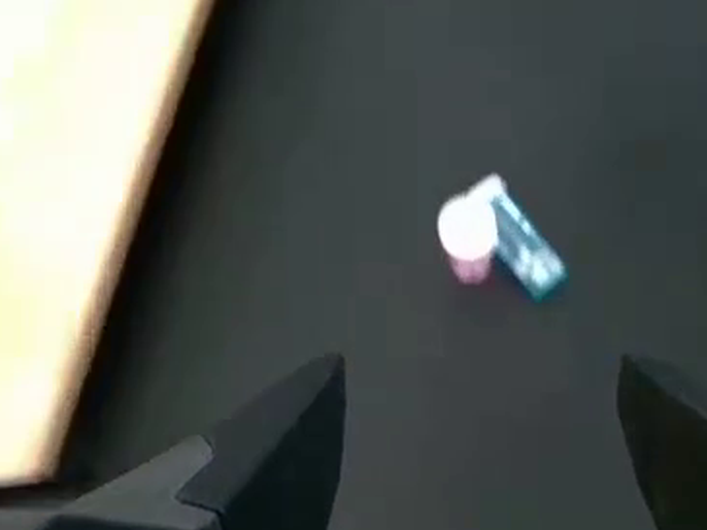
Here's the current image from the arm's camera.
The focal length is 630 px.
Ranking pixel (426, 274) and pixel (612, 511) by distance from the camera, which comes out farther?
pixel (426, 274)
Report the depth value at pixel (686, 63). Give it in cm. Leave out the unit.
34.7
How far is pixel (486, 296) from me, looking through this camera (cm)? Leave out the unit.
33.4
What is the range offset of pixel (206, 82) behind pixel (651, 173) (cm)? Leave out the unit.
6.7
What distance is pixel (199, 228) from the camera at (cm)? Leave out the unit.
37.6
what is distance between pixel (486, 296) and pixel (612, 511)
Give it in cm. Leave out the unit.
12.5
